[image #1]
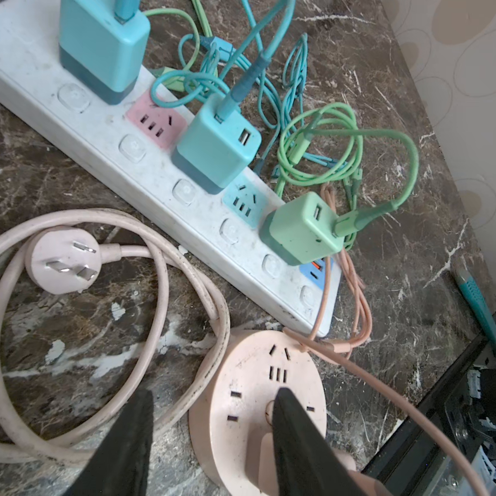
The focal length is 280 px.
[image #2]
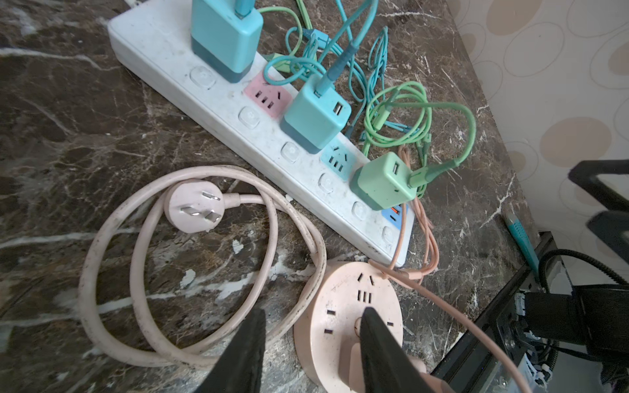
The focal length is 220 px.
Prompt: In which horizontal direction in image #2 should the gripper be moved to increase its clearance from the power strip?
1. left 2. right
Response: 2

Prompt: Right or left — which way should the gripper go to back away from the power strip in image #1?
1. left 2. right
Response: 2

